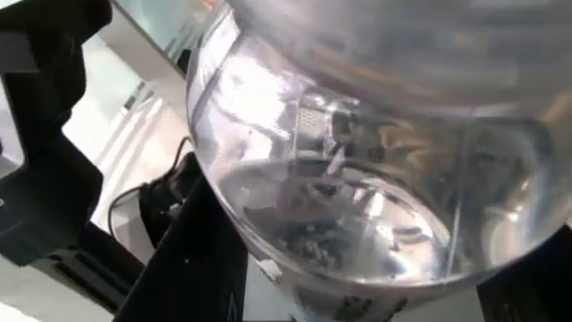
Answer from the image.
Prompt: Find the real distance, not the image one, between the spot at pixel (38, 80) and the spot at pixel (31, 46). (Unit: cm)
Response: ~4.6 cm

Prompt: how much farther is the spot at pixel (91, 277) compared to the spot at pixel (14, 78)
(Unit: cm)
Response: ~11.9 cm

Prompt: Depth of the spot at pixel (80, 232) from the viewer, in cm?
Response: ~32.5 cm

